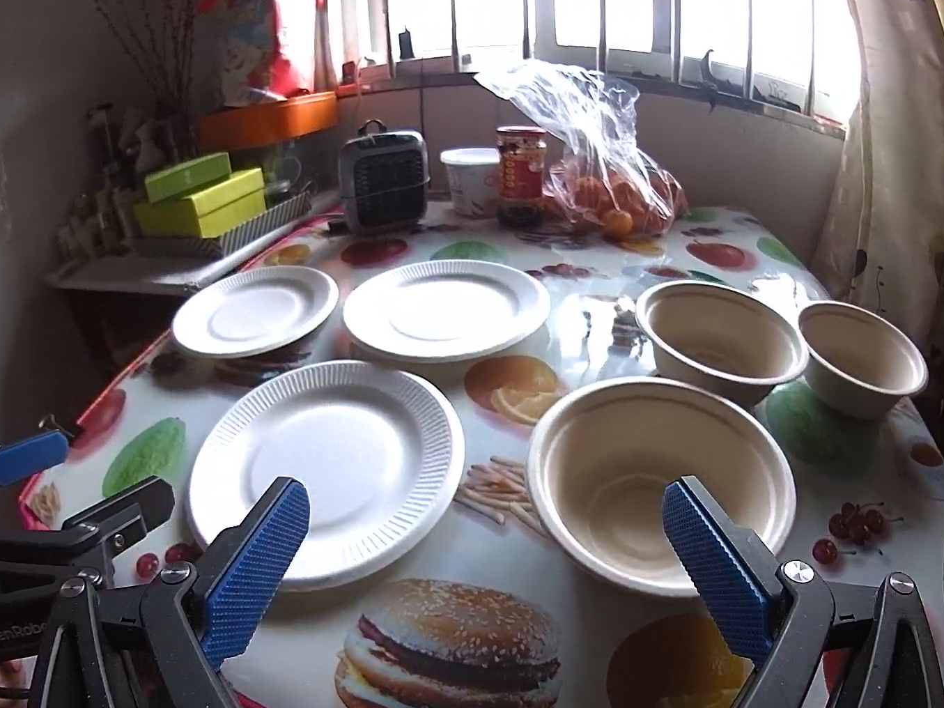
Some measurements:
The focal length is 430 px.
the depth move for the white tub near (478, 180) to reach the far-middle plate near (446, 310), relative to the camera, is closer
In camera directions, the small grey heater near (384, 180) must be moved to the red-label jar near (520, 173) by 173 mm right, 8 mm up and 5 mm forward.
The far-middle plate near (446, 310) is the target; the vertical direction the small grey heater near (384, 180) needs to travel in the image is down.
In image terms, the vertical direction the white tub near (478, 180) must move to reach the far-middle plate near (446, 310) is down.
